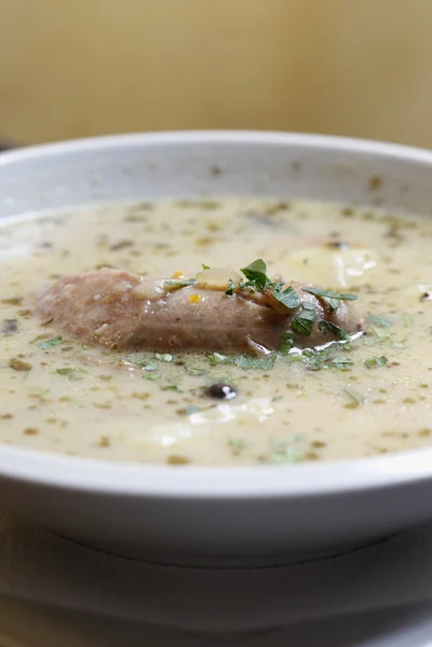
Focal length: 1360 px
<question>What's the distance from my viewpoint to the browned sausage skin?</question>
<answer>15.6 inches</answer>
<question>How far does the browned sausage skin extend at its longest?</question>
<answer>3.7 inches</answer>
